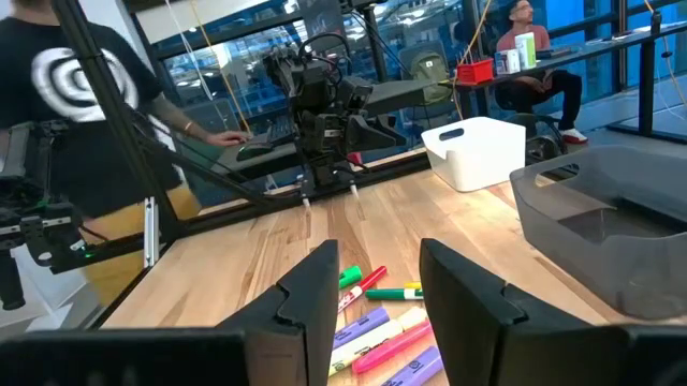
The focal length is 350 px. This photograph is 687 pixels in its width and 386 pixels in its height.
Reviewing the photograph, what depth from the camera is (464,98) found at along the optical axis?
2.577 m

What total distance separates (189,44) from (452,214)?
10.785 feet

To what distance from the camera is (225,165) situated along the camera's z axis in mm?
1126

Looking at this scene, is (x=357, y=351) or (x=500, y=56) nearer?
(x=357, y=351)

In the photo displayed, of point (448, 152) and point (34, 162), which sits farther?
point (34, 162)

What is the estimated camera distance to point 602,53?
2206 mm

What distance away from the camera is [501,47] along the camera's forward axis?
2417 mm

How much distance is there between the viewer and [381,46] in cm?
151.4

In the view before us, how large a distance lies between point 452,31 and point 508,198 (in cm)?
337.2

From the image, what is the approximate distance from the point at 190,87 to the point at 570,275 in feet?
11.341

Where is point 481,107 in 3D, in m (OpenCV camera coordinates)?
(0.984, -0.646, 2.605)

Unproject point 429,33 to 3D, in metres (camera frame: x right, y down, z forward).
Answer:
(0.781, -1.570, 3.399)

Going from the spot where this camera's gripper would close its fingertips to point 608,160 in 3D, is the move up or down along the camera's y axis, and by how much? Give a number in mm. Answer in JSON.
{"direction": "up", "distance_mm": 59}

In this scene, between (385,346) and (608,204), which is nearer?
(385,346)

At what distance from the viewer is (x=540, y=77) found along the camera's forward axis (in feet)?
7.799

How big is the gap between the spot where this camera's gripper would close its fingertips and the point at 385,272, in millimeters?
337

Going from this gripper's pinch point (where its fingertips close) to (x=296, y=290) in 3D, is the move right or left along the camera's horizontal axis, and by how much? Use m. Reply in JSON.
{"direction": "left", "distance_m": 0.022}

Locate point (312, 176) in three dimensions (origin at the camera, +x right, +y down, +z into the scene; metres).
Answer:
(-0.082, -0.039, 0.772)

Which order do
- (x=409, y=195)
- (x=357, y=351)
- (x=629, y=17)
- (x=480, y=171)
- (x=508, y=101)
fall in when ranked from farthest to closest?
(x=629, y=17), (x=508, y=101), (x=409, y=195), (x=480, y=171), (x=357, y=351)

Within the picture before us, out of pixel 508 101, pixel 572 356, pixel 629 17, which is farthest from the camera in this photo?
pixel 629 17

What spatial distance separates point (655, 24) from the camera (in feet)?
7.526

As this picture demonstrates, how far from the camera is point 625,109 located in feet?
10.654

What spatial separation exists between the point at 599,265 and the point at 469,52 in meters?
2.536

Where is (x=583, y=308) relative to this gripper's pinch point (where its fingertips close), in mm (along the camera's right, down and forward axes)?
(196, 83, 197)

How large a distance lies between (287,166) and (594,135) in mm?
3014

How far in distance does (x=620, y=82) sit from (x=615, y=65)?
18.3 cm

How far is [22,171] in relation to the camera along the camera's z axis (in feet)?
2.023
